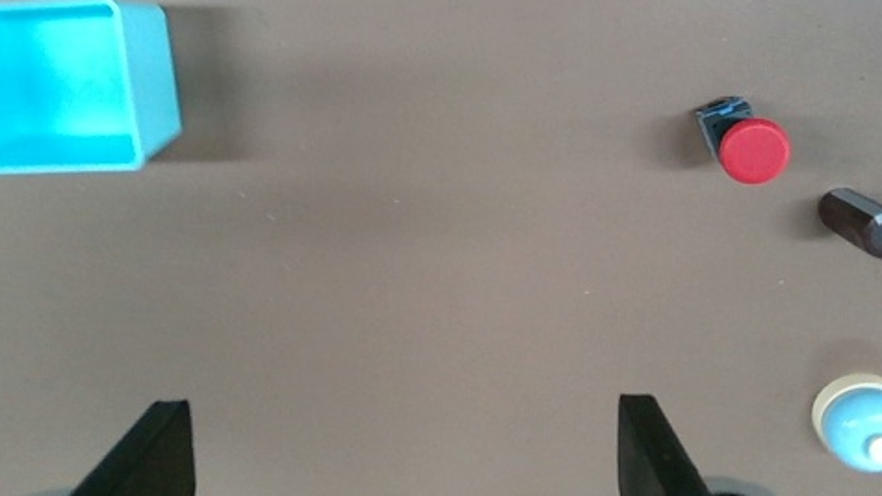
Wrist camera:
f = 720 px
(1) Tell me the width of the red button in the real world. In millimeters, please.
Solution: about 39 millimetres
